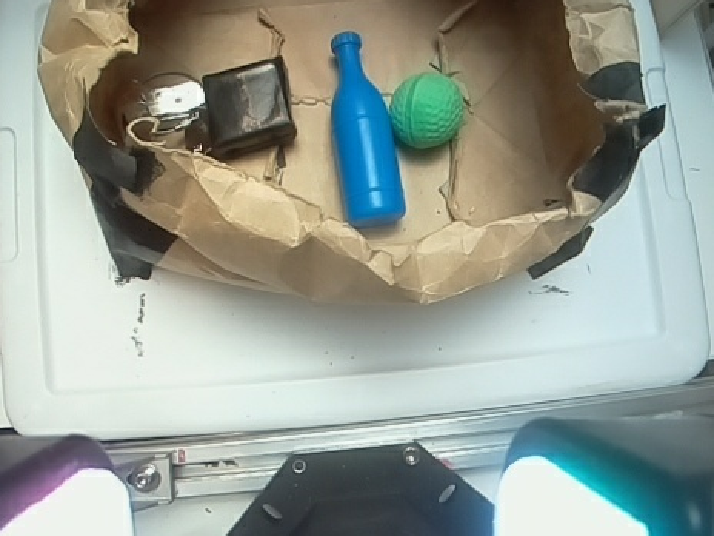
* **camera range to point (x=560, y=164) (millimeters):** 297
* **sensor-to-point (x=502, y=284) distance (millimeters):** 294
* **point (x=560, y=164)–point (x=600, y=154) distance (millimeters):** 120
* **measured distance point (x=611, y=270) to point (x=502, y=284) (millimeters):** 64
